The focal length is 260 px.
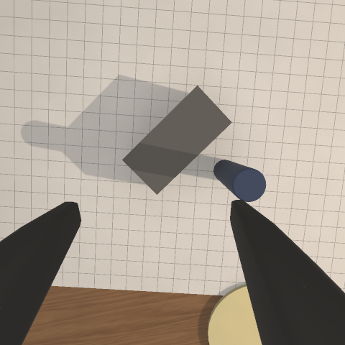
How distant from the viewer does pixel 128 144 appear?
22.8 cm

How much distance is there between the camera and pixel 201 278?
0.239 m

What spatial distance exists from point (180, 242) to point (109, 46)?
0.183 meters

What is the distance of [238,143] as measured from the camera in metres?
0.224

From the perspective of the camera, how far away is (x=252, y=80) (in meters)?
0.218

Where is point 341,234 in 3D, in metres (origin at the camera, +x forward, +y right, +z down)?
(0.230, 0.156, 0.057)

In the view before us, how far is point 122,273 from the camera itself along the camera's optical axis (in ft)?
0.790

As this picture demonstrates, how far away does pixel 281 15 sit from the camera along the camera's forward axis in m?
0.212

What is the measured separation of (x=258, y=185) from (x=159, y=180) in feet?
0.255

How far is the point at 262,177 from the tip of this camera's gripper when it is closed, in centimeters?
7.4

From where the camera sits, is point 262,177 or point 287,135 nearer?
point 262,177

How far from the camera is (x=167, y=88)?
0.726 feet

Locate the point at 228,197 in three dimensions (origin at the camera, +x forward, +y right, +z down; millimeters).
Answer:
(230, 51, 22)

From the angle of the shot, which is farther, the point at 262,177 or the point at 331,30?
the point at 331,30

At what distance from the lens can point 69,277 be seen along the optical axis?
9.56 inches

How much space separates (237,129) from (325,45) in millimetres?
102

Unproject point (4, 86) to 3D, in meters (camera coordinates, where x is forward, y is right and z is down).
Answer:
(0.226, -0.143, -0.074)

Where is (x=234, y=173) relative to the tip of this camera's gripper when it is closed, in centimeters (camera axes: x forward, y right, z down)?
(5.0, 4.3, -1.4)

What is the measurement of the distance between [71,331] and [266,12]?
33.9 centimetres

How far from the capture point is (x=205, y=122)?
0.190m

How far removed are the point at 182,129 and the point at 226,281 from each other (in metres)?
0.149

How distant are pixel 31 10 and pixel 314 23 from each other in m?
0.237
